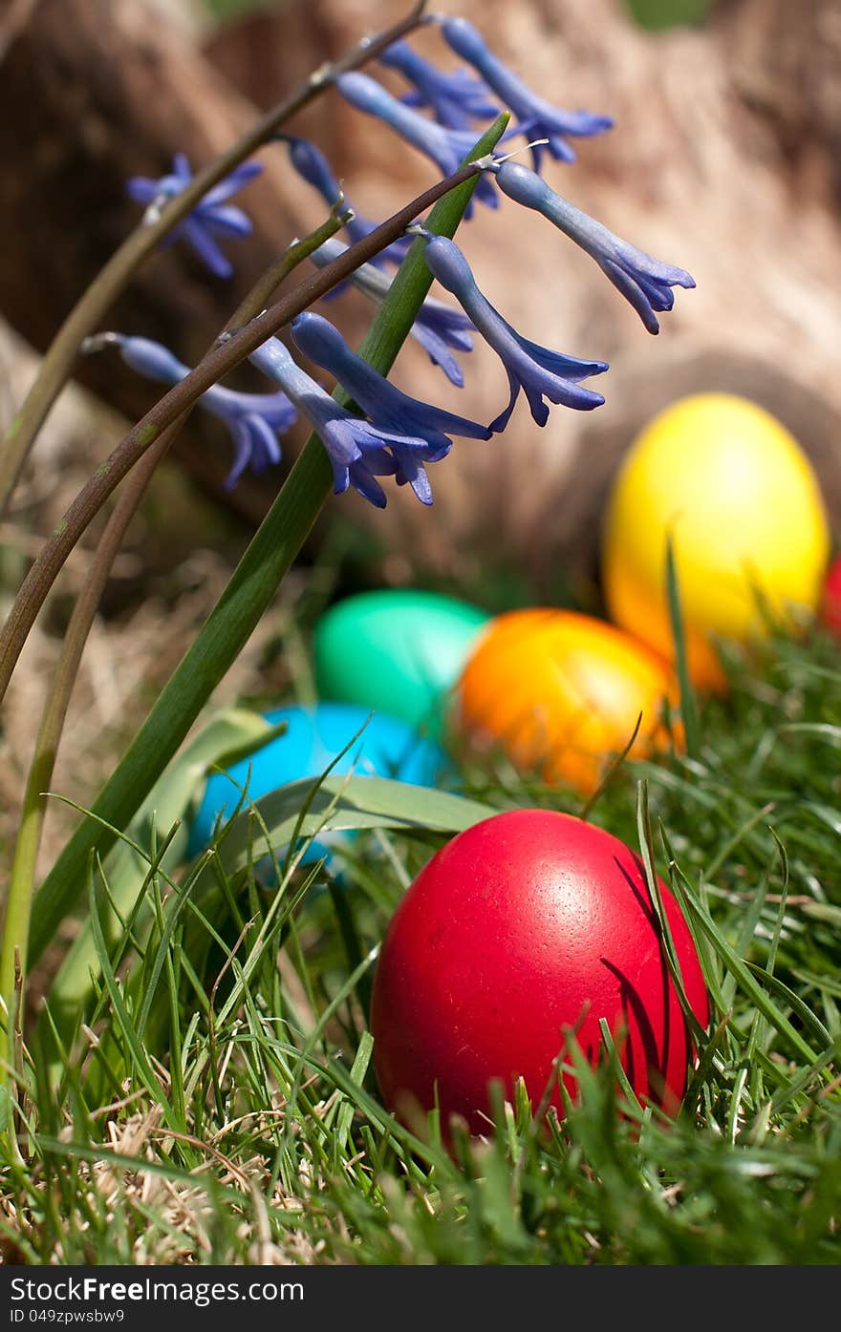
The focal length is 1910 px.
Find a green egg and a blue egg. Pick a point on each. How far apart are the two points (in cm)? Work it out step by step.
Green egg: pixel (396, 651), depth ≈ 42.3 cm
Blue egg: pixel (314, 759), depth ≈ 36.2 cm
Difference in the image plane ≈ 2.5 cm
Depth difference = 42.3 - 36.2 = 6.1 cm
Total distance = √(difference in the image plane² + depth difference²) = √(2.5² + 6.1²) = 6.6 cm
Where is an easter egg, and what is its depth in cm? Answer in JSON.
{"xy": [528, 970], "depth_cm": 25.5}
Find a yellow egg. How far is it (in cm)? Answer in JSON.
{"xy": [715, 529], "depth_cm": 42.6}
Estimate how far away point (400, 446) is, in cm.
24.4
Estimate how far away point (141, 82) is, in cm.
45.0
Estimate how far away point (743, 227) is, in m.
0.561
